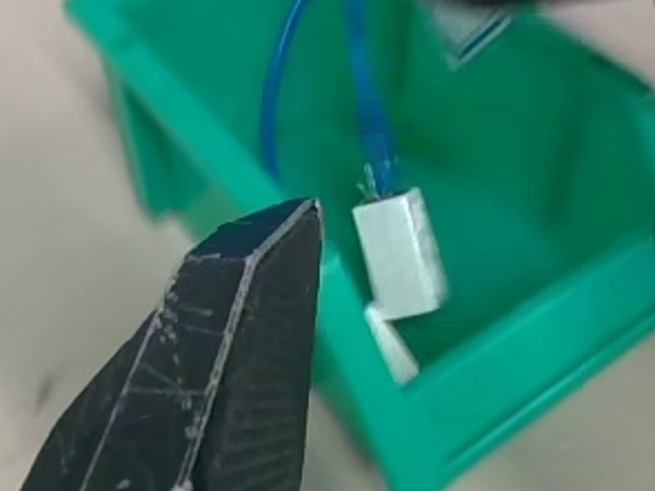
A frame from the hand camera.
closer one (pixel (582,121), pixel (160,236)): pixel (582,121)
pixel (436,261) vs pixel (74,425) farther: pixel (436,261)
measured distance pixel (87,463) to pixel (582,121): 8.2 inches
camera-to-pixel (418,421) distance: 8.2 inches
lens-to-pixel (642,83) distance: 9.0 inches
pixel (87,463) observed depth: 2.6 inches
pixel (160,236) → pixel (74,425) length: 9.2 inches
